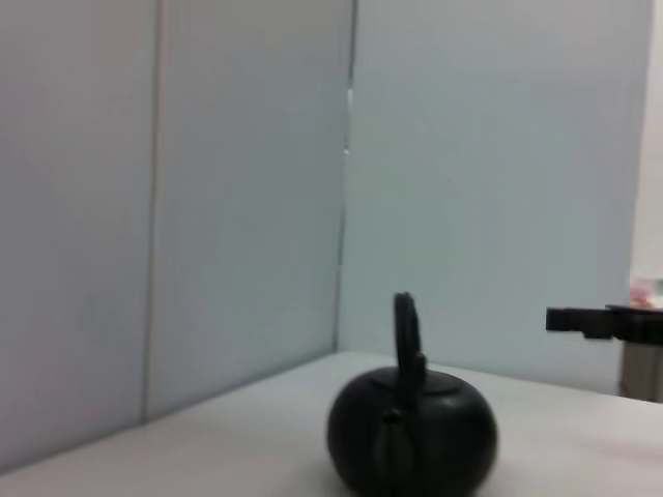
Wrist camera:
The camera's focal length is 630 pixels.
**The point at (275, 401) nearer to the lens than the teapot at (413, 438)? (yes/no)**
no

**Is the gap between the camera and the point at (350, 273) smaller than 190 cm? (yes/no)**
yes

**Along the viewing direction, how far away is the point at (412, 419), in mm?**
Somewhere near 418 mm.

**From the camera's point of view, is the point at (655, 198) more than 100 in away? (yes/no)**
no

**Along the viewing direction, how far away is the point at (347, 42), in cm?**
Estimated at 91.1 cm.

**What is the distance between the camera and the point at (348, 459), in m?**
That's 0.433 m.

